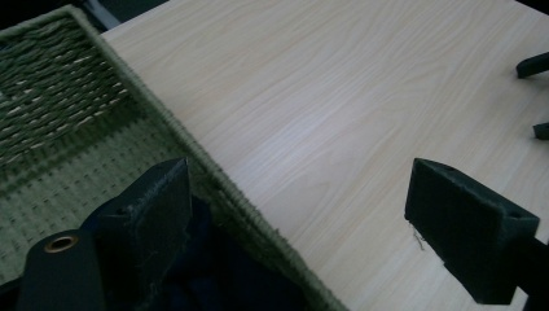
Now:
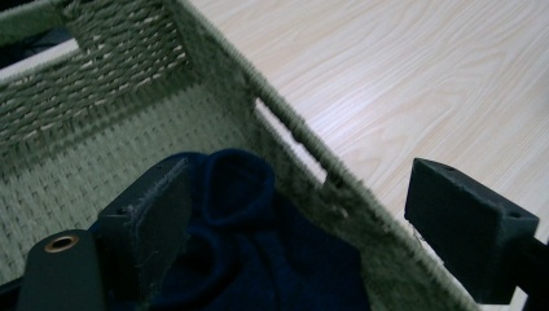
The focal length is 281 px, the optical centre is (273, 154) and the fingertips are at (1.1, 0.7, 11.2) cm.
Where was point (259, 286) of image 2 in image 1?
out of view
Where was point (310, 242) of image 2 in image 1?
[254, 282]
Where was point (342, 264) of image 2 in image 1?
[286, 303]
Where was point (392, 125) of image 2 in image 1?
[340, 146]
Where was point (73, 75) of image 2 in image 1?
[0, 122]
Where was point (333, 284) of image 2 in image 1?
out of view
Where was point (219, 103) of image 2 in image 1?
[164, 137]
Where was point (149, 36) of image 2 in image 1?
[83, 76]
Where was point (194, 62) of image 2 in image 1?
[135, 98]
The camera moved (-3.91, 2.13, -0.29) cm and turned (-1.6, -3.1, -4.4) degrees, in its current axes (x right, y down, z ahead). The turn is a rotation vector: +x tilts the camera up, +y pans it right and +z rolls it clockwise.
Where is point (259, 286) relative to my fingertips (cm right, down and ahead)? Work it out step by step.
In image 1: out of view, so can't triangulate
Depth ≈ 19.4 cm
Right of the camera = (x - centre x) × depth / focal length = (259 - 273) × 19.4 / 281 = -1.0 cm
Down from the camera = (y - centre y) × depth / focal length = (286 - 154) × 19.4 / 281 = 9.1 cm
From the fingertips = (right, down, depth) - fingertips = (-1.0, 9.1, 19.4) - (1.1, 0.7, 11.2) = (-2.1, 8.4, 8.2) cm
Would the fingertips close on that exact spot? no
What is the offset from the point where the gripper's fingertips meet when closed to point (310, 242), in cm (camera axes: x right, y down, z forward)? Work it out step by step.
In image 1: (254, 282)
Lens distortion: small
With the camera's turn undone = (254, 282) rotated by (1.6, 3.1, 4.4) degrees = (260, 271)
Disparity in x = 260 - 310 = -50 px
Pixels from centre = 260 - 273 = -13 px
Depth = (focal length × move right - pixels from centre × move ahead) / disparity = (281 × (-3.91) - (-13) × (-0.29)) / (-50) = (-1098.71 - 3.77) / (-50) = -1102.48 / (-50) = 22.0 cm
Right of the camera = (x - centre x) × depth / focal length = (310 - 273) × 22.0 / 281 = 2.9 cm
Down from the camera = (y - centre y) × depth / focal length = (242 - 154) × 22.0 / 281 = 6.9 cm
From the fingertips = (right, down, depth) - fingertips = (2.9, 6.9, 22.0) - (1.1, 0.7, 11.2) = (1.8, 6.2, 10.8) cm
Would the fingertips close on that exact spot? no
